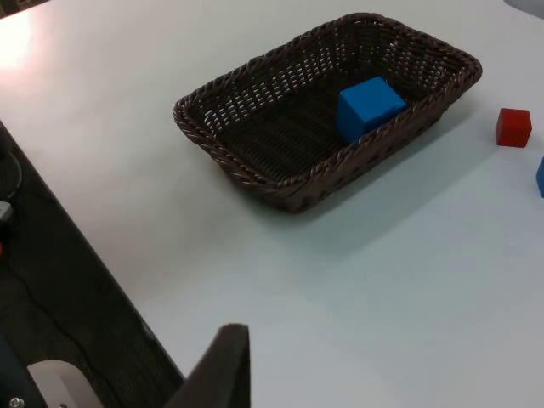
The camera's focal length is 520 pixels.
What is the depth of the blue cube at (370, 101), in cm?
52.8
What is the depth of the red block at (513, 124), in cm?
53.4
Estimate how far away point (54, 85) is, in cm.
68.3
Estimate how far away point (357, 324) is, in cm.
43.0
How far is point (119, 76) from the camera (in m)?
0.69
